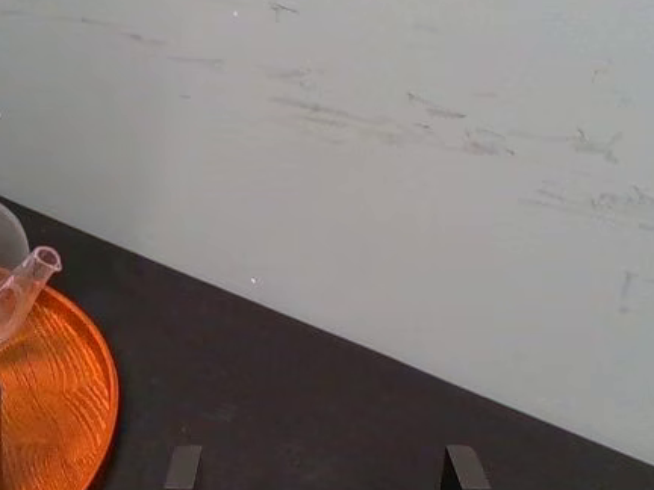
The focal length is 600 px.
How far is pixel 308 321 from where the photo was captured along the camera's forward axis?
478 mm

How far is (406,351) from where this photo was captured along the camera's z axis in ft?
1.48

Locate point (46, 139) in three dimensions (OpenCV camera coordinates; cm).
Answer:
(-25.6, -9.6, 53.9)

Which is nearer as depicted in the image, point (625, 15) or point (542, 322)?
point (625, 15)

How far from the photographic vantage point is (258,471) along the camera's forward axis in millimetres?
315

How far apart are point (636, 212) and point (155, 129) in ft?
1.16

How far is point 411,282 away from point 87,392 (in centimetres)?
23.0

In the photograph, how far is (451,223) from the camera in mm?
410

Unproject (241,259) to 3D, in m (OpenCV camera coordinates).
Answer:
(-0.070, 0.012, 0.487)

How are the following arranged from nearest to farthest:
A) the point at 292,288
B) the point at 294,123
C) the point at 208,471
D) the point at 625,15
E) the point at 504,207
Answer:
1. the point at 208,471
2. the point at 625,15
3. the point at 504,207
4. the point at 294,123
5. the point at 292,288

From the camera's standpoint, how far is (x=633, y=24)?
0.34 m

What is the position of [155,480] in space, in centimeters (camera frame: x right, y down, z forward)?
(-8.8, 12.0, 29.2)

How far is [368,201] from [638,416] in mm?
232

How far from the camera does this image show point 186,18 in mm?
447

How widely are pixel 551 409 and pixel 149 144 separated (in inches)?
14.64

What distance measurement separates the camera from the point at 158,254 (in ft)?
1.72

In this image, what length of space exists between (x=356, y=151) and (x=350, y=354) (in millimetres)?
150

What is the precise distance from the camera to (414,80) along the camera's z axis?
39.5cm

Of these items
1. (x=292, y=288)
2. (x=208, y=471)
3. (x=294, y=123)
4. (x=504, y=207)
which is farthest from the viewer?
(x=292, y=288)

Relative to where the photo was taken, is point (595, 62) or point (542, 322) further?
point (542, 322)

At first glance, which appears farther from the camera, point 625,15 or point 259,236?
point 259,236

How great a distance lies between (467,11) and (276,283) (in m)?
0.24

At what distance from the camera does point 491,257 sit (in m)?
0.41
